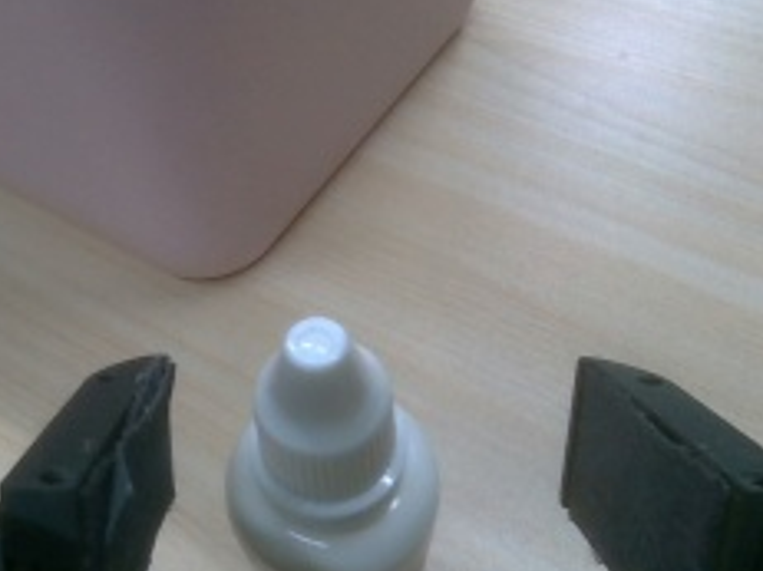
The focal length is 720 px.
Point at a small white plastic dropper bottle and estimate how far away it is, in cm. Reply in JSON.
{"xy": [335, 476], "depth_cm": 8.9}
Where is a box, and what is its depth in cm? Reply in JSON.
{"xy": [166, 90], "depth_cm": 13.5}
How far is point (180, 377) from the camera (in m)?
0.172
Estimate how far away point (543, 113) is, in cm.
20.5
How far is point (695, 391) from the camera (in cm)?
15.8
